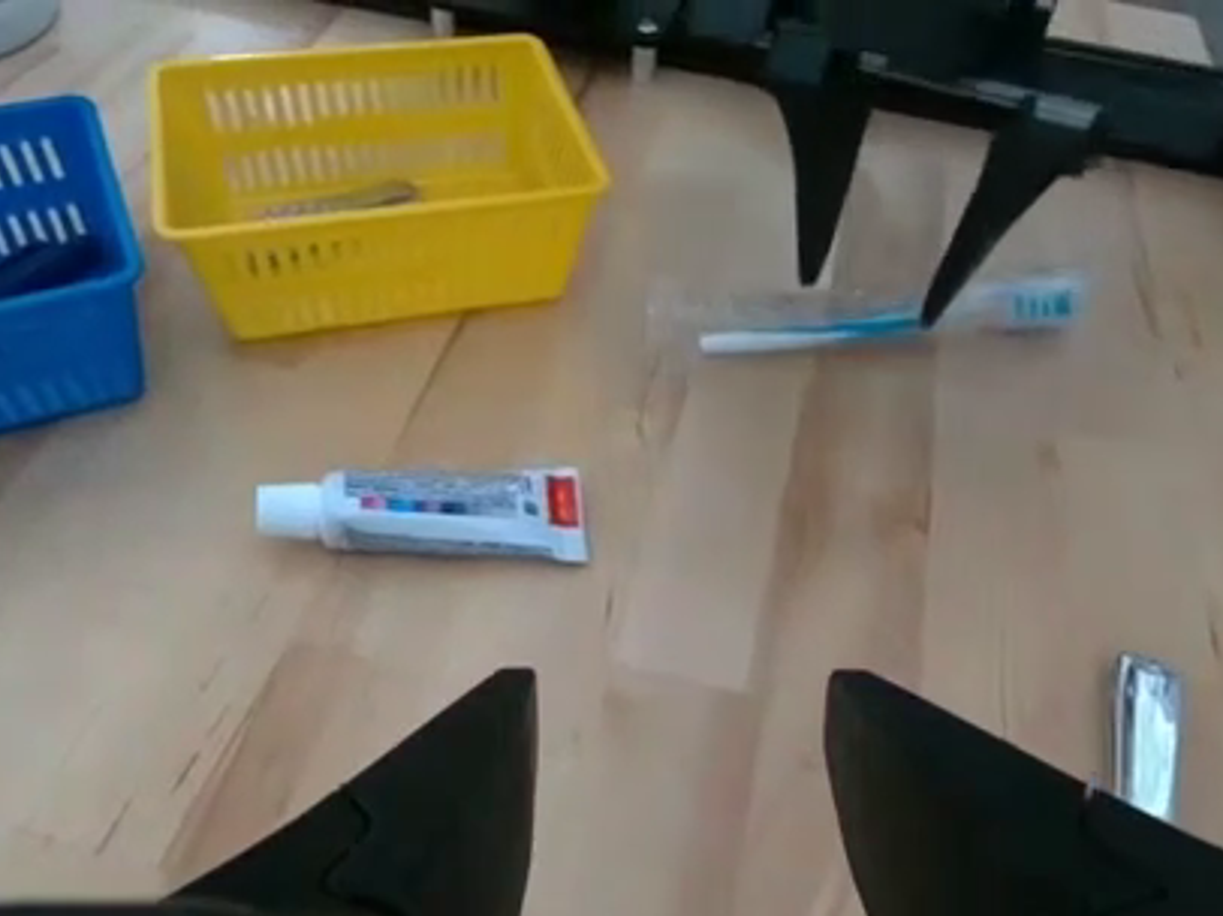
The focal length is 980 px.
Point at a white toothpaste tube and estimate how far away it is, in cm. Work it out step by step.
Pixel: (441, 513)
Endpoints: (257, 515), (579, 515)
Span in pixels = 579 - 257 = 322 px
Physical span: about 9.9 cm
Depth = focal length * physical span / span in pixels = 980 * 9.9 / 322 = 30.1 cm
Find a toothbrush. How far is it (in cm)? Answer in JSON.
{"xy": [1034, 302], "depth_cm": 38.8}
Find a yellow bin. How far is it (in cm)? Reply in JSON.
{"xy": [441, 122], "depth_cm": 41.4}
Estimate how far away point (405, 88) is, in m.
0.402
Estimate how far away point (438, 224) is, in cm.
33.6
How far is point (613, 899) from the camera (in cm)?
24.8
